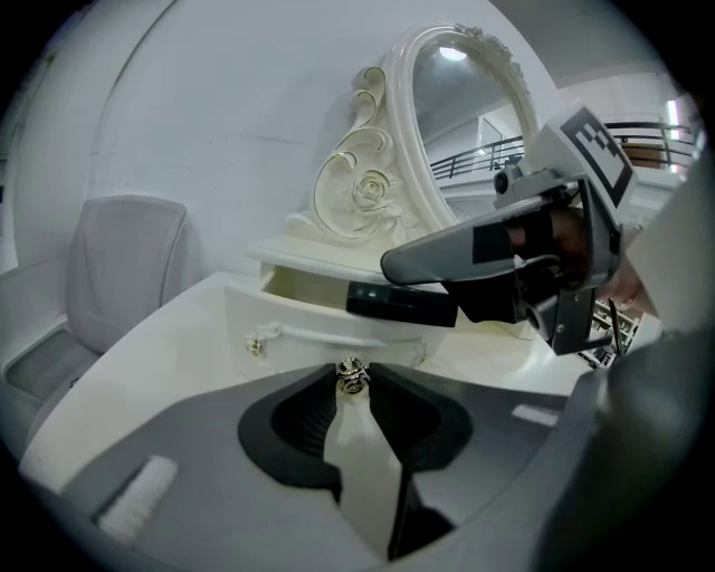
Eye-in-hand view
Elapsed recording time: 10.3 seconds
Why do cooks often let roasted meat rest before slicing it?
Resting helps the meat keep more of its juices when it is cut.
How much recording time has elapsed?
The elapsed recording time is 10.3 seconds.
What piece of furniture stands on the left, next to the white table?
A grey chair stands next to the white table.
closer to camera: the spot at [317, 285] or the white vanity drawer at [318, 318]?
The white vanity drawer at [318, 318].
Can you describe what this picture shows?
A fisheye view shows a gripper reaching toward the drawer of an ornate white vanity with an oval mirror, while a second gripper device is held near a black object at the open drawer and a chair stands to the left.
